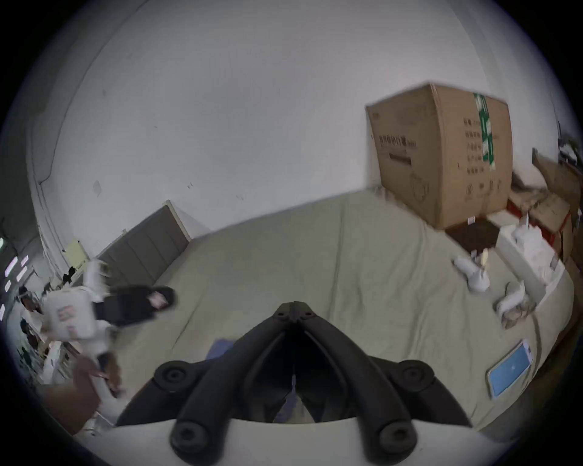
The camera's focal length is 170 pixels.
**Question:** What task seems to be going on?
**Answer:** Someone seems to be holding a gripper device over a cloth-covered surface, perhaps to handle items on it.

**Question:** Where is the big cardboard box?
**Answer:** On the beige cloth, by the wall

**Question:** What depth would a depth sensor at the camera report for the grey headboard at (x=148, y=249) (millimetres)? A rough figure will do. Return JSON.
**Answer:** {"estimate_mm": 855}

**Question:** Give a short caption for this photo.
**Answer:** A wide-angle view past a black gripper of a beige-covered surface against a plain pale wall.

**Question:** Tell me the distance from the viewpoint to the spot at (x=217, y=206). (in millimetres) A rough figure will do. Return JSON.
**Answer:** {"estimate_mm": 1144}

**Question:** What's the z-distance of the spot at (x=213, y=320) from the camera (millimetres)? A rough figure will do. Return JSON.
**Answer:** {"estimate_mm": 474}

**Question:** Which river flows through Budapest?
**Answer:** The Danube flows through Budapest.

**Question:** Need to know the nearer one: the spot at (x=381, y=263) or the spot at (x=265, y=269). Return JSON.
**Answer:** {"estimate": "spot at (x=381, y=263)"}

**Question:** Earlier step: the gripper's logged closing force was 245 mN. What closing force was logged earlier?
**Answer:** 245 mN

